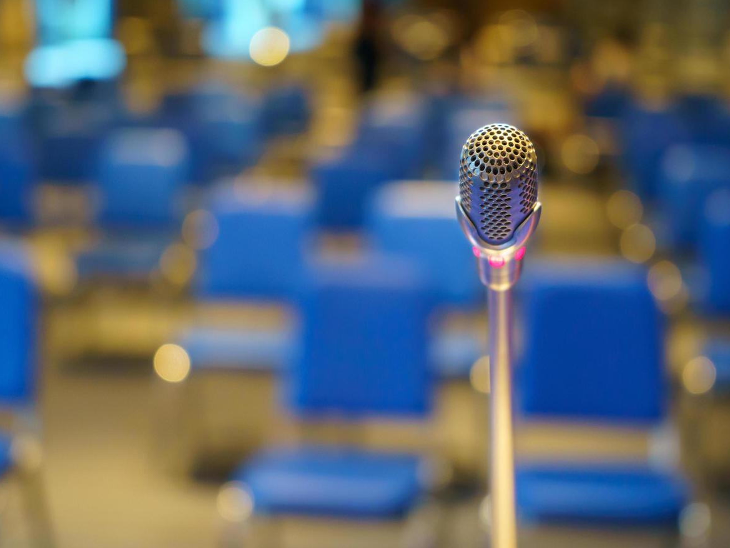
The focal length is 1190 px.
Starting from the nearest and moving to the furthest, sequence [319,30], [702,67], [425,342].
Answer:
[425,342] → [702,67] → [319,30]

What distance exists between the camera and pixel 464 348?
15.1 ft

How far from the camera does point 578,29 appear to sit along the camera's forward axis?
2109 cm

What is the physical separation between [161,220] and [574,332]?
3.06 metres

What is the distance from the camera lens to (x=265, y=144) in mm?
9252

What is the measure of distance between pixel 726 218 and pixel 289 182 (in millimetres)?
5137

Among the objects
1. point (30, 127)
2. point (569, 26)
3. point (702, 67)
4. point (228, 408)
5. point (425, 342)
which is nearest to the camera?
point (425, 342)

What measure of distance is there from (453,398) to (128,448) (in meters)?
1.61

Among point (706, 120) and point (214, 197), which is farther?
point (706, 120)

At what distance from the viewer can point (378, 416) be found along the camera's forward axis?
362 centimetres

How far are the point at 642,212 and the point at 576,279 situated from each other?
3.93 metres

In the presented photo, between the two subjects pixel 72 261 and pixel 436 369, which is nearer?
pixel 436 369

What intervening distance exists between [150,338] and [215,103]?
12.1 feet

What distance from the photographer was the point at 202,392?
572 cm

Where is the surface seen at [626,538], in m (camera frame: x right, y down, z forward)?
(0.92, 0.93, 4.21)

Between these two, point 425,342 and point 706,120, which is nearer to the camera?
point 425,342

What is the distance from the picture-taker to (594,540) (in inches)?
165

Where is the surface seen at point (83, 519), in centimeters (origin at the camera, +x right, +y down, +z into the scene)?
(-101, 88, 428)

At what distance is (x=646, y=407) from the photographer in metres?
3.53

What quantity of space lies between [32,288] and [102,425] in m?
1.70

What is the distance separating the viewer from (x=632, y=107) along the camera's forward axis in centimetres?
948

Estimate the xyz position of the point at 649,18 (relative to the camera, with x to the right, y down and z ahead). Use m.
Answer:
(3.81, -3.41, 15.88)

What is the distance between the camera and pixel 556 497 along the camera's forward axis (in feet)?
10.5
